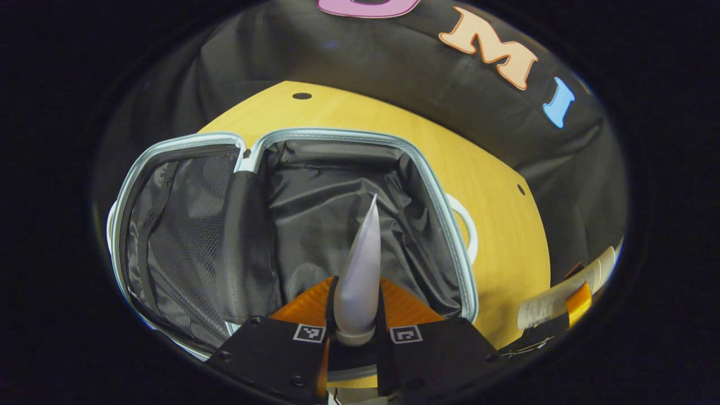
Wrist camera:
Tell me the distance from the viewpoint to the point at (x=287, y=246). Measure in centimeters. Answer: 19.0
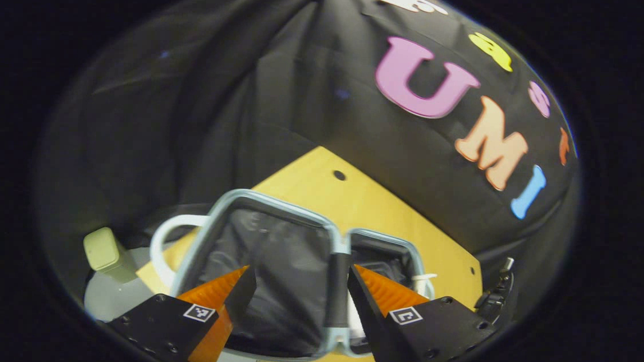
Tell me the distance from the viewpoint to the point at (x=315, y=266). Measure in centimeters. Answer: 27.1
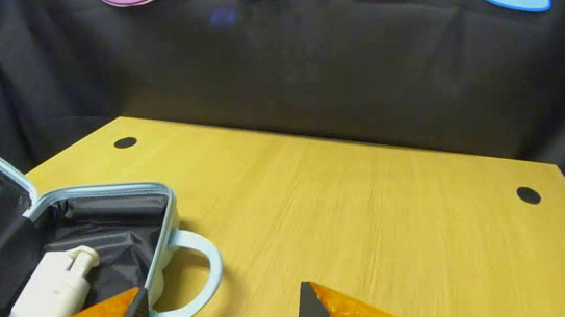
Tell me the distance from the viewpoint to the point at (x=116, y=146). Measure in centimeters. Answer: 73.8
